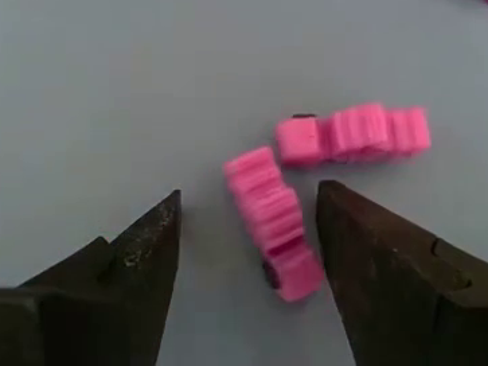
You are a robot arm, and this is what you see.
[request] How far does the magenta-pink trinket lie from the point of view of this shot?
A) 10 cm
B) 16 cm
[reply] A) 10 cm
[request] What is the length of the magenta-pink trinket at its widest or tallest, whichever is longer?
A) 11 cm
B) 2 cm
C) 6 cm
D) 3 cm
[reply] D) 3 cm
